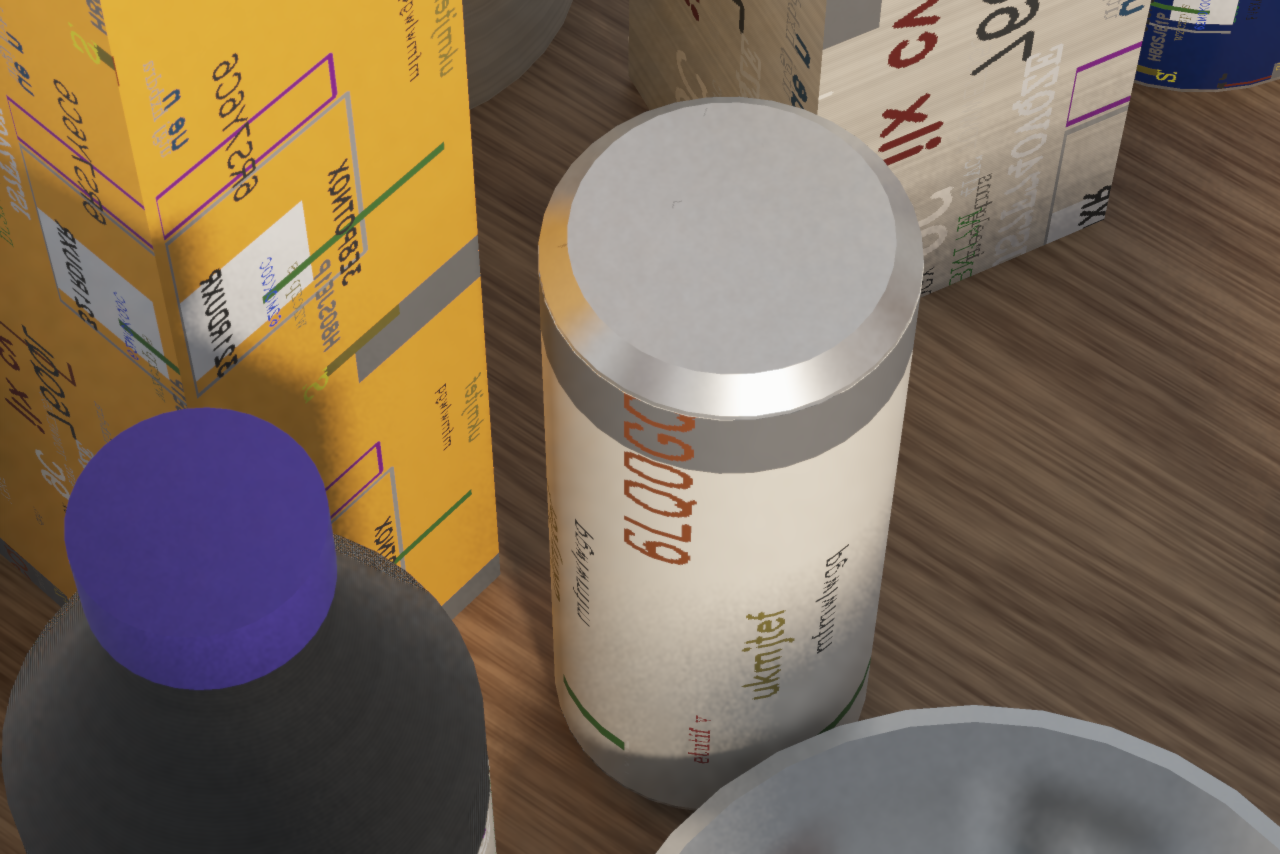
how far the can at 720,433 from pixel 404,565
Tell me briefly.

About 11.0 centimeters, straight-line.

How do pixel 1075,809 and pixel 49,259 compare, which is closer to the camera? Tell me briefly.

Pixel 49,259 is nearer.

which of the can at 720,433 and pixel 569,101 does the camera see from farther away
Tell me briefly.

Probably pixel 569,101.

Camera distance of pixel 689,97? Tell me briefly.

Depth: 60.7 centimeters.

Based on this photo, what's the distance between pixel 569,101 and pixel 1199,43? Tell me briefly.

It comes to 11.8 centimeters.

